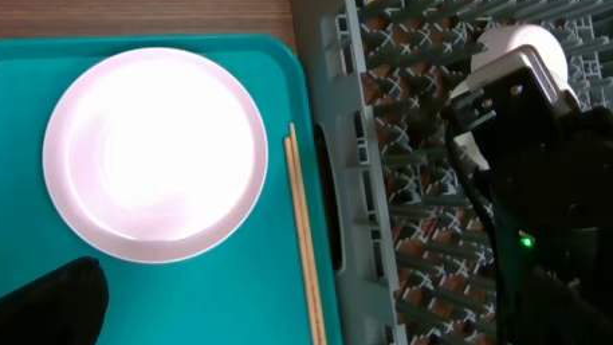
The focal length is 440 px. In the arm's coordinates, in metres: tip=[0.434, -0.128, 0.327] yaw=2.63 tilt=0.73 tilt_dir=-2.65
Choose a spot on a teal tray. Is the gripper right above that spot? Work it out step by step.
Teal tray: at (211, 310)
Going straight down, the gripper lands at: (154, 208)
Error right in the picture ≈ 0.055 m
Error up in the picture ≈ -0.093 m
Picture right, in the arm's axes = (cos(yaw), sin(yaw)) = (cos(2.63), sin(2.63)) = (-0.872, 0.490)
Picture up, in the arm's axes = (-sin(yaw), cos(yaw)) = (-0.490, -0.872)
Move = error right * picture right + error up * picture up = 0.055 * (-0.872, 0.490) + (-0.093) * (-0.490, -0.872) = (-0.002, 0.108) m
Target = tip + move = (0.434, -0.128) + (-0.002, 0.108) = (0.432, -0.020) m
Length of the move = sqrt((-0.002)^2 + 0.108^2) = 0.108 m
Lined up (within 0.02 m)? 0.108 >= 0.02, so no
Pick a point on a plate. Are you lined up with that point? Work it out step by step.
Plate: at (154, 144)
Going straight down, the gripper lands at: (154, 208)
Error right in the picture ≈ -0.002 m
Error up in the picture ≈ 0.057 m
Picture right, in the arm's axes = (cos(yaw), sin(yaw)) = (cos(2.63), sin(2.63)) = (-0.872, 0.490)
Picture up, in the arm's axes = (-sin(yaw), cos(yaw)) = (-0.490, -0.872)
Move = error right * picture right + error up * picture up = -0.002 * (-0.872, 0.490) + 0.057 * (-0.490, -0.872) = (-0.026, -0.051) m
Target = tip + move = (0.434, -0.128) + (-0.026, -0.051) = (0.408, -0.179) m
Length of the move = sqrt((-0.026)^2 + (-0.051)^2) = 0.057 m
Lined up (within 0.02 m)? 0.057 >= 0.02, so no
